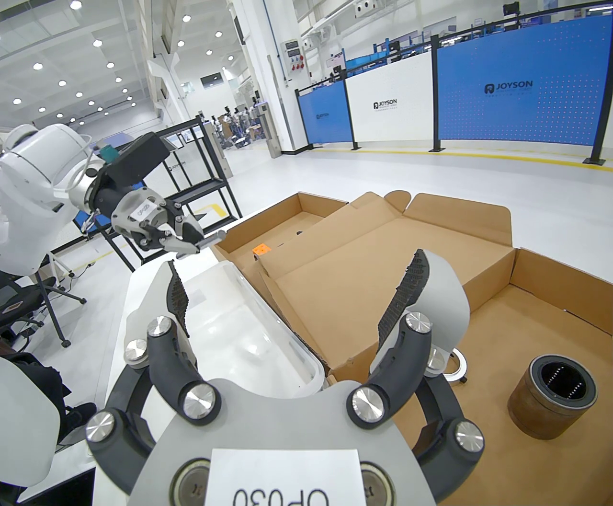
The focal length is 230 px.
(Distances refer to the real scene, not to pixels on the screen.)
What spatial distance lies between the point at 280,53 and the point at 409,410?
498.0 centimetres

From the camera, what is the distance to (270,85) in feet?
13.14

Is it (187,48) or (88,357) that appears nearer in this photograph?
(88,357)

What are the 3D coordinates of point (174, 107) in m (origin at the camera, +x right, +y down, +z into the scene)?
(-2.578, -3.052, 4.832)

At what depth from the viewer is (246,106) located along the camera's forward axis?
502.8 centimetres

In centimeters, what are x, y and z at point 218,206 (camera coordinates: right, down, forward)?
(-96.3, -54.2, 291.0)

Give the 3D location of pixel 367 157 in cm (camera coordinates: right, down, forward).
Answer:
(97.0, -123.9, 305.8)

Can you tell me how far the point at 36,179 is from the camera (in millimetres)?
281

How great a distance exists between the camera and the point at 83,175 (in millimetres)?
296

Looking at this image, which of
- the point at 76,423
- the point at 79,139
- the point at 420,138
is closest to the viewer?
the point at 79,139

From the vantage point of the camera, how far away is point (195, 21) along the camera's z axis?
168.78 inches

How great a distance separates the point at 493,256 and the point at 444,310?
0.32 metres

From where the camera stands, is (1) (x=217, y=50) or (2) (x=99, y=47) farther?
(1) (x=217, y=50)

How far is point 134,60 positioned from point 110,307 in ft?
18.11

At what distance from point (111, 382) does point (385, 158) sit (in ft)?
10.31

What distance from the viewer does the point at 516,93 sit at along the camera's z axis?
5.936 feet

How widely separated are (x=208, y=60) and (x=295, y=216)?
241.54 inches

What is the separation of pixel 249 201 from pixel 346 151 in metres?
1.74

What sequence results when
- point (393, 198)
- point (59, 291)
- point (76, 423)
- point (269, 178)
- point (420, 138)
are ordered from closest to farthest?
point (393, 198), point (76, 423), point (59, 291), point (420, 138), point (269, 178)

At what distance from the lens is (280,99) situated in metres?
4.00

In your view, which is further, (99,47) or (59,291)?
(99,47)

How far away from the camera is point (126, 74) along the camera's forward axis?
15.718 ft

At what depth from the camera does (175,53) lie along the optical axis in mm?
4616
